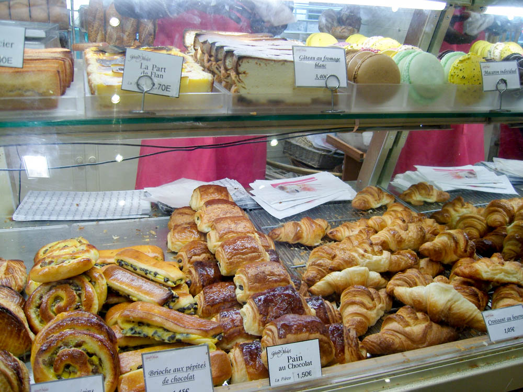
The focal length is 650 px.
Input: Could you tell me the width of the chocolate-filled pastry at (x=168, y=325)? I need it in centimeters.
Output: 4.5 cm.
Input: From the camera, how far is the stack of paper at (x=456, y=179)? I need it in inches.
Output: 62.3 in.
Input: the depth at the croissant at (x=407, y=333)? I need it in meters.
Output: 0.978 m.
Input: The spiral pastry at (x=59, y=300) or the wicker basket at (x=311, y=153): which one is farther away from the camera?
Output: The wicker basket.
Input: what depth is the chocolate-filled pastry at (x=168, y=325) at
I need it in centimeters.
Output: 88.0 cm.
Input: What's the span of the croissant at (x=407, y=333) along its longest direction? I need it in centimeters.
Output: 14.1 cm.
